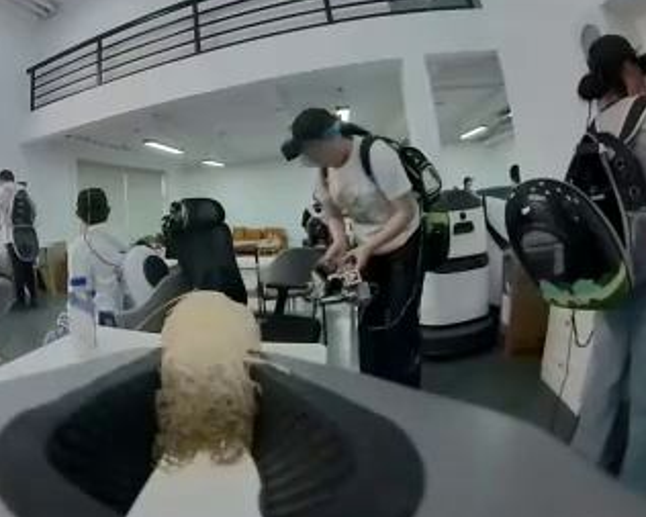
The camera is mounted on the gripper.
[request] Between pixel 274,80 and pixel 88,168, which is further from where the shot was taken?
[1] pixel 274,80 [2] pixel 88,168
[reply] 2
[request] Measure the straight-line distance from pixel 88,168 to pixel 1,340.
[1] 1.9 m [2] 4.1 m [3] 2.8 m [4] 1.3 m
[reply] 2
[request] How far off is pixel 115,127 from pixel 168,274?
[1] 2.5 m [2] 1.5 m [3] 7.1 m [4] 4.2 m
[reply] 4
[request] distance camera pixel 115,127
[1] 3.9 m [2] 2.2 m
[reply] 1
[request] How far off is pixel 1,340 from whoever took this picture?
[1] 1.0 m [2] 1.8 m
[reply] 2
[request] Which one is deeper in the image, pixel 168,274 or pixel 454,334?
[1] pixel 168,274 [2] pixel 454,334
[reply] 2
